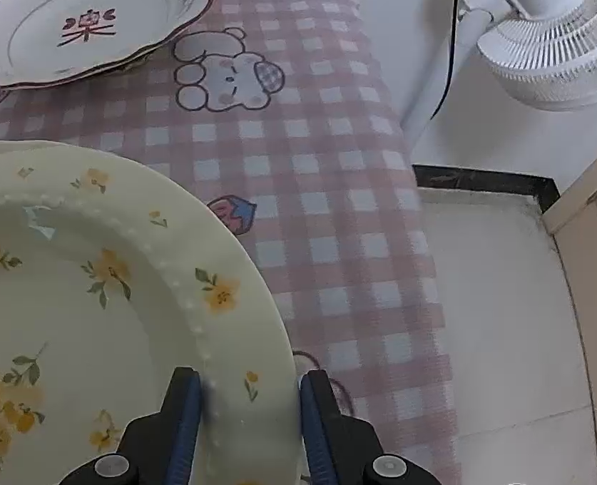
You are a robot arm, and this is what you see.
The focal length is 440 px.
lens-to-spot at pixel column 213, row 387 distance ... 4.7 in.
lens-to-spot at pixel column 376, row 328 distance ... 7.2 in.
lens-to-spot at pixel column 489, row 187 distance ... 46.1 in.
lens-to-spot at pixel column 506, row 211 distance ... 46.0 in.
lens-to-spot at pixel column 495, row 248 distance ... 43.6 in.
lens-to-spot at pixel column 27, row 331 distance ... 5.5 in.
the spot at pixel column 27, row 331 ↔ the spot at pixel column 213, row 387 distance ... 3.2 in.
